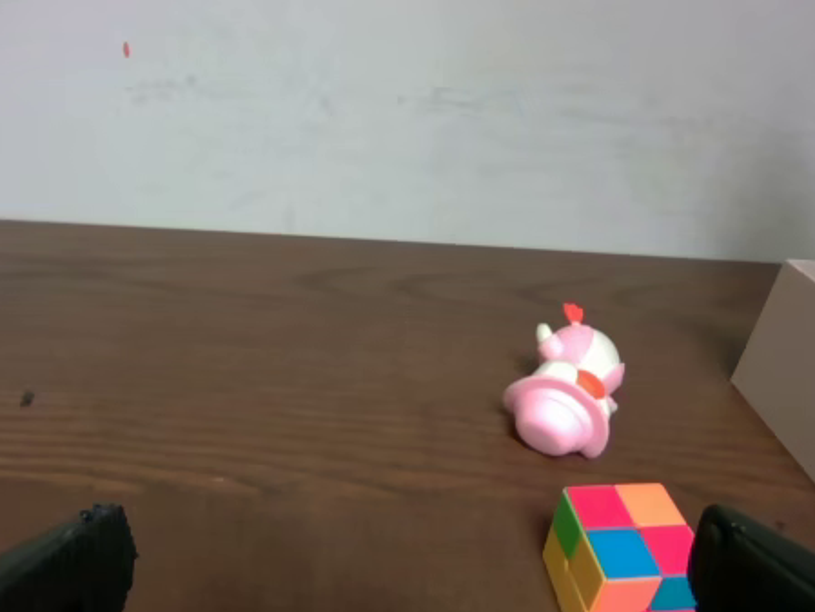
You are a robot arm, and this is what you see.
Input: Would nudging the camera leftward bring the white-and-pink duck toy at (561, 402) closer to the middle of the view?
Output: no
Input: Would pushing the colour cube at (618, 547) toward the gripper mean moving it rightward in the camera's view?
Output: no
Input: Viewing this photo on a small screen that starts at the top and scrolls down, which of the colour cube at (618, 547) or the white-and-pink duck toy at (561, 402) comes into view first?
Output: the white-and-pink duck toy
